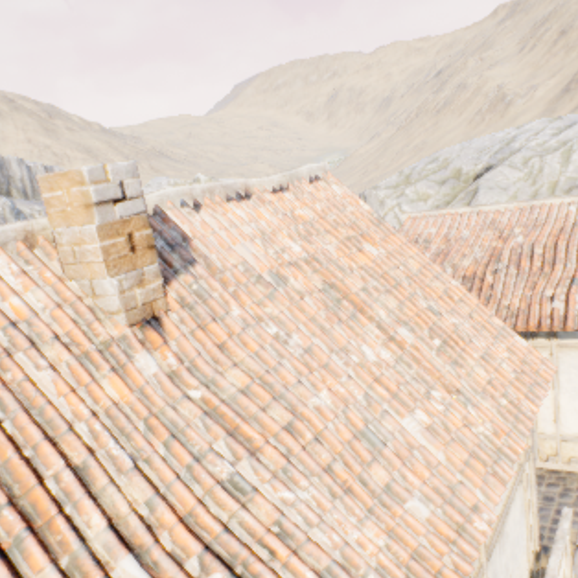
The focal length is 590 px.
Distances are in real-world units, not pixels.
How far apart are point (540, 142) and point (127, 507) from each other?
24.2m

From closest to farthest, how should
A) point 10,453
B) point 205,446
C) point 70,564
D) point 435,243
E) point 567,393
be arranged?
point 70,564, point 10,453, point 205,446, point 567,393, point 435,243

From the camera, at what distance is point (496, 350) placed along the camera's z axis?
23.8 feet

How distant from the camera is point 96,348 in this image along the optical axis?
4182mm

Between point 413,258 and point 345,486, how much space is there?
4.22 meters

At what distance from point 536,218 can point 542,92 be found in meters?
69.3

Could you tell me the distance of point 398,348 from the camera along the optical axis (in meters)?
6.10

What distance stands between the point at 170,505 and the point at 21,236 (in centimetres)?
242

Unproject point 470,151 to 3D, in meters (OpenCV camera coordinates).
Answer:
(7.76, -5.77, 25.16)

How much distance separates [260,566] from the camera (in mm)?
3551

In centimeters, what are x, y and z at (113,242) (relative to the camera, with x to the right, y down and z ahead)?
(-129, -33, 444)

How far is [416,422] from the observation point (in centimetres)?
533

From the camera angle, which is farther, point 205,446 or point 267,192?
point 267,192

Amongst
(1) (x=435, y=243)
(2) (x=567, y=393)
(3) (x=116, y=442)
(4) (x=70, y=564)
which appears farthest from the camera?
(1) (x=435, y=243)

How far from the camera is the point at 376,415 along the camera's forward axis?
5.25 metres

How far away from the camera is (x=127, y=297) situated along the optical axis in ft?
14.8

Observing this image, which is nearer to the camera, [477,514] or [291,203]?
[477,514]

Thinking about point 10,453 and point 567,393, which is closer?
point 10,453

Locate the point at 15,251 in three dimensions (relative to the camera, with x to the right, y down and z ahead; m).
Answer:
(-2.07, -0.27, 4.58)

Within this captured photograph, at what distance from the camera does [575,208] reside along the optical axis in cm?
1173

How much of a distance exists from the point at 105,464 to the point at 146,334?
119 cm

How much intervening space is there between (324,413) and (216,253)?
76.7 inches

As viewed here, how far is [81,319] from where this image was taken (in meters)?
4.38
